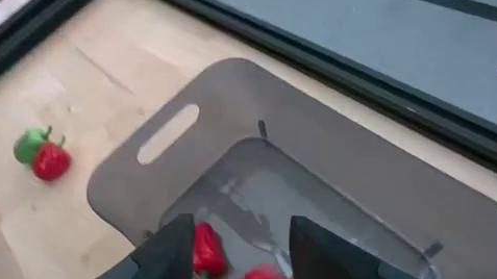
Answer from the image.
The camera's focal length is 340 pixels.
Drawing a vertical line through the red pepper at (209, 264), how many of the green pepper at (34, 137) and the red pepper at (209, 264) lie strictly to its right in the picture: none or one? None
Someone who gets it wrong says the green pepper at (34, 137) is on which side of the gripper in the camera view, right or left? Right
Would the green pepper at (34, 137) take up less of the picture if it were relocated to the red pepper at (209, 264)'s position? No
